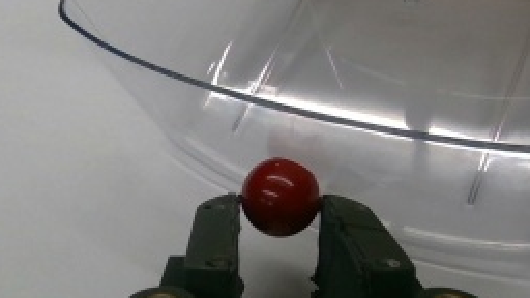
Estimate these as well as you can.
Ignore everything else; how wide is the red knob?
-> 0.7 in
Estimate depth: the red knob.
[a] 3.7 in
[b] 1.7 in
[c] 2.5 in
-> a
